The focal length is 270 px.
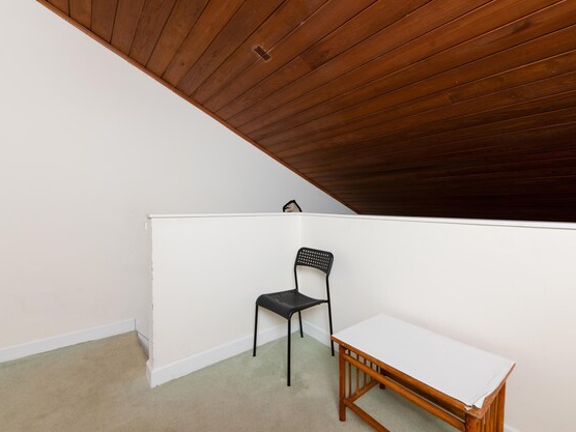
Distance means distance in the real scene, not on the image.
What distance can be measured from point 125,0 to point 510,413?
3.05 m

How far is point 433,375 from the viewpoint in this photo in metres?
1.04

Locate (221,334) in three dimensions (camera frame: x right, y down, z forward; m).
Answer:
(-0.49, 0.87, 2.00)

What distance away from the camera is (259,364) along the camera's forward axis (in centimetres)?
193

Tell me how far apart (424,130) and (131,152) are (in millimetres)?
2334

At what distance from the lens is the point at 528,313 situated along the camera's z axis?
1166 mm

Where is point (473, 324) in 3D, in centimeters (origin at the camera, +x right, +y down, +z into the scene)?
(93, 54, 133)

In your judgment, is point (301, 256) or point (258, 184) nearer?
point (301, 256)

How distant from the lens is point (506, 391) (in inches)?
49.5

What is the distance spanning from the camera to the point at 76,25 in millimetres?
2088

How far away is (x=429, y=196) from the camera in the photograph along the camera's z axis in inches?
108

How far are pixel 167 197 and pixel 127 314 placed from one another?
109 centimetres

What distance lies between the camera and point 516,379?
1.21 metres

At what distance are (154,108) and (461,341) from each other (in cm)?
281

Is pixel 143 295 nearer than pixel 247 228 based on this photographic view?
No

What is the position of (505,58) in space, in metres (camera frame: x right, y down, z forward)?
(0.99, -0.71, 1.21)

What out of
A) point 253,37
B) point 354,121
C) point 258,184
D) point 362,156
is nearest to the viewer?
point 253,37

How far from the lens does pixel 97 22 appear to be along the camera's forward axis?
200 cm

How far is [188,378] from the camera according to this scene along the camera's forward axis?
1778 millimetres

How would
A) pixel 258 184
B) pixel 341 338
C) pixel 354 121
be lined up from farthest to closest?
pixel 258 184 > pixel 354 121 > pixel 341 338

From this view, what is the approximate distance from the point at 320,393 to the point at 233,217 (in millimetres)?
1284

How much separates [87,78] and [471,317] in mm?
3056

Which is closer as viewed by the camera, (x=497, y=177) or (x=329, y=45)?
(x=329, y=45)
